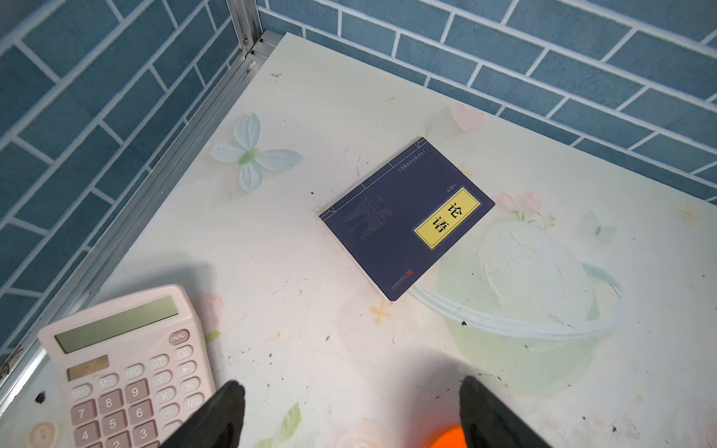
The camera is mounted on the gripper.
Depth-wise, along the approach, the pale calculator lies in front of the fingers by 9.5 centimetres.
From the fingertips, the distance to the dark blue book comes to 22.9 centimetres.
